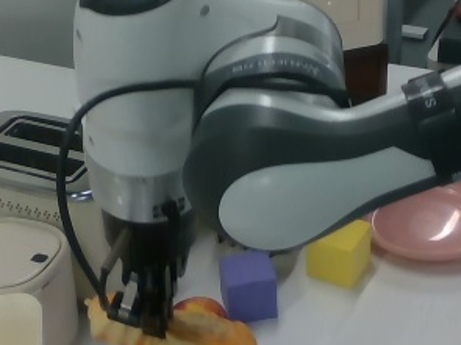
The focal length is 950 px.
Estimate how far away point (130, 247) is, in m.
0.712
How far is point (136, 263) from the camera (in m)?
0.723
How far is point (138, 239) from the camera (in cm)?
70.4
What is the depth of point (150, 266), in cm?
73.5
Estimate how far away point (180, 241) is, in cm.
71.5
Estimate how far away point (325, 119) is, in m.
0.532
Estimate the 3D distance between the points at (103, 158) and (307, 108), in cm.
16.7
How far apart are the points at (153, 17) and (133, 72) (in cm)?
3.9
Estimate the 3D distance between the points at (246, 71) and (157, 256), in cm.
20.1
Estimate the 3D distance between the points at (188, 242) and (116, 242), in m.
0.055
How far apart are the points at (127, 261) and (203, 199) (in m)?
0.189
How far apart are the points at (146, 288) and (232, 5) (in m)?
0.254
